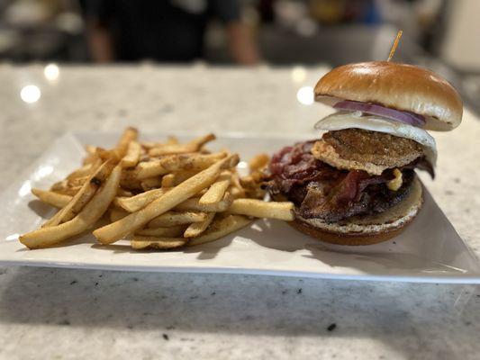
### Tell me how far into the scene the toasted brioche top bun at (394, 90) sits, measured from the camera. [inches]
18.1 in

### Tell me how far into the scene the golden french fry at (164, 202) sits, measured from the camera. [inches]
18.5 in

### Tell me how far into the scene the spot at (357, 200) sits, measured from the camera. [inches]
18.8 in

